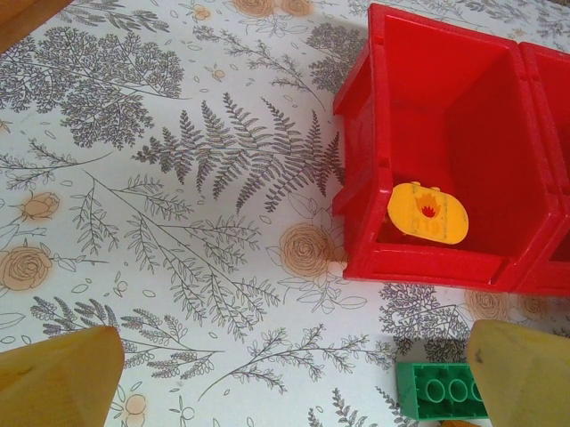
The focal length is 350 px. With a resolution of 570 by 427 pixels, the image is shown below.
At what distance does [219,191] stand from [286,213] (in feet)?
0.165

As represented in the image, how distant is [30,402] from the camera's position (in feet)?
0.212

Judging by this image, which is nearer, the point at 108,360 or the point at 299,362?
the point at 108,360

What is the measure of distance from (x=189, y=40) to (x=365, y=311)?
0.258 m

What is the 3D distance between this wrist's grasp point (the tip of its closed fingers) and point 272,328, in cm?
13.7

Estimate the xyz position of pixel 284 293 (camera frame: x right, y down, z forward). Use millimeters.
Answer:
(-2, 53, 234)

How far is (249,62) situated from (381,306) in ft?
0.734

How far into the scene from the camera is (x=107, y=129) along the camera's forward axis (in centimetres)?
24.6

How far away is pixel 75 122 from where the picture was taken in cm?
24.3

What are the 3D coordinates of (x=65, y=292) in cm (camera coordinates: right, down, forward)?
(-13.3, 4.7, 20.5)

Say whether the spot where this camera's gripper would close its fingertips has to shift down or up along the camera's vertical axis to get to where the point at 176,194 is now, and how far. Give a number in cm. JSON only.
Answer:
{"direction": "up", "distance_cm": 4.8}

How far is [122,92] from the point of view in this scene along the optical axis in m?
0.259

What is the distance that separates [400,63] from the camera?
0.267 m

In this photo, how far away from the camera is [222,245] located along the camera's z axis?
235 mm

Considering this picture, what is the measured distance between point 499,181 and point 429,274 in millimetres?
87

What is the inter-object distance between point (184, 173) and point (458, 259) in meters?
0.193

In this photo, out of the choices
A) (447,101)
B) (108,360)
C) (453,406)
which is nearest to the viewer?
(108,360)

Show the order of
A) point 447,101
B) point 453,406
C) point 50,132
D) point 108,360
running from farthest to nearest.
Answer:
point 447,101
point 50,132
point 453,406
point 108,360

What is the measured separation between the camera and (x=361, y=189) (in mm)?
204

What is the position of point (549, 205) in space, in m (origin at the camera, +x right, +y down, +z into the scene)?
(0.158, -0.005, 0.207)

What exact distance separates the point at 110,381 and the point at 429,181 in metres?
0.266

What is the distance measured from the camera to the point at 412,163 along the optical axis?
290mm

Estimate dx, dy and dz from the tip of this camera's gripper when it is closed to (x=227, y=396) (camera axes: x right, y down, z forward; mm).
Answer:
(-38, 74, 111)

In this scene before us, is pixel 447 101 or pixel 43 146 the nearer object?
pixel 43 146

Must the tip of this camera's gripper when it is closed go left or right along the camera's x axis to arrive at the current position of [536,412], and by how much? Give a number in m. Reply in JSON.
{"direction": "right", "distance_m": 0.048}

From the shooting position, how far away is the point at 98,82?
257 millimetres
